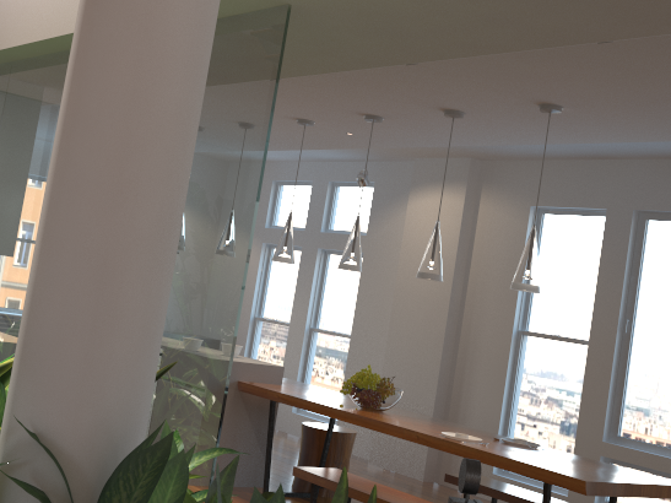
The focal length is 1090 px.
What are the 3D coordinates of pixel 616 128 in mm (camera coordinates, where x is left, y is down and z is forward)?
(-1564, -688, 6089)

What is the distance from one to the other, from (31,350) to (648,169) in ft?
20.7

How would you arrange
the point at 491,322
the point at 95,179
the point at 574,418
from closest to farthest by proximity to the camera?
the point at 95,179, the point at 574,418, the point at 491,322

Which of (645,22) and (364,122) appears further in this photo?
(364,122)

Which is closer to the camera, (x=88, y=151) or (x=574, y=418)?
(x=88, y=151)

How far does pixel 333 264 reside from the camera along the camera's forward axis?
10.8 metres

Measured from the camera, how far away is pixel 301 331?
35.4ft

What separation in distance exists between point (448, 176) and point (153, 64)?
7058 mm

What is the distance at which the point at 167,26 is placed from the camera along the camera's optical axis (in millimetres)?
2424

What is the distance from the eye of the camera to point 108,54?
7.90 feet

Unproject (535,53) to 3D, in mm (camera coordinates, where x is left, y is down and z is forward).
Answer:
(-871, -865, 4739)

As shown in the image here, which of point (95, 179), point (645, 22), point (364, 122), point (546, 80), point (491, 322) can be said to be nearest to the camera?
point (95, 179)

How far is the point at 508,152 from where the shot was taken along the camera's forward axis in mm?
8608

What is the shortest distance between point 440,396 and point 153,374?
22.2 feet

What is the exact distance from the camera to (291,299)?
11199mm

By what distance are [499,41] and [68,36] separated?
78.1 inches

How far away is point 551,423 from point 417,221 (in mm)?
2165

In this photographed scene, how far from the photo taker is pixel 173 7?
2.43 m

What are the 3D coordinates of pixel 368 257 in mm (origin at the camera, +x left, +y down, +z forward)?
(-307, 49, 10183)

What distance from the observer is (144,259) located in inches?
95.5

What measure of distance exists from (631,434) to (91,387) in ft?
20.1

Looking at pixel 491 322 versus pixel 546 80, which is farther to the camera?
pixel 491 322

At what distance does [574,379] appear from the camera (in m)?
8.26
